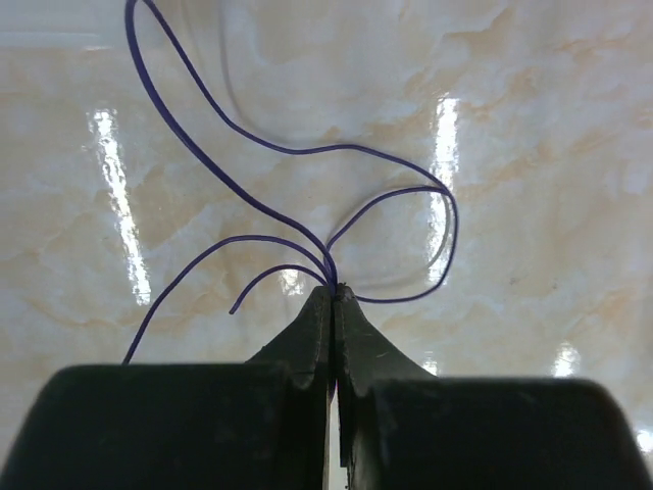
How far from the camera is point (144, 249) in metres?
0.168

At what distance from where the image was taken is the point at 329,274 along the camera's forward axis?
0.589 ft

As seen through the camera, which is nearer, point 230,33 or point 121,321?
point 230,33

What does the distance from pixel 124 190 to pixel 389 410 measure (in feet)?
0.519

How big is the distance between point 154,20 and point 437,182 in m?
0.125

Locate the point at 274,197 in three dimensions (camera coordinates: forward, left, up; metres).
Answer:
(0.167, 0.024, 0.020)

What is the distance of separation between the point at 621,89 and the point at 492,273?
0.095m

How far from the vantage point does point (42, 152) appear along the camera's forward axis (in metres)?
0.150

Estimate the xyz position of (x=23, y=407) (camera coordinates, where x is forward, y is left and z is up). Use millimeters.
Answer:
(189, 148, -78)

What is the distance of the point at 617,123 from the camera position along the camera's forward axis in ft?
0.565

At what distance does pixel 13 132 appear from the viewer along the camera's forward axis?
0.481 ft

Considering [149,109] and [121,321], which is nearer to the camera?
[149,109]

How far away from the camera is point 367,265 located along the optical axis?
0.183 m

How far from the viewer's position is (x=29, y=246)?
0.532 ft

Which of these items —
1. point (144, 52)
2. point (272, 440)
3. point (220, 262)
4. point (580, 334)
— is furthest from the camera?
point (580, 334)

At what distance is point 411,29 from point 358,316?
11.1 centimetres

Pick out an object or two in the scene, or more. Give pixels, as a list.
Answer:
- thin dark purple wire (296, 151)

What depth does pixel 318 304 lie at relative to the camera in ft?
0.396
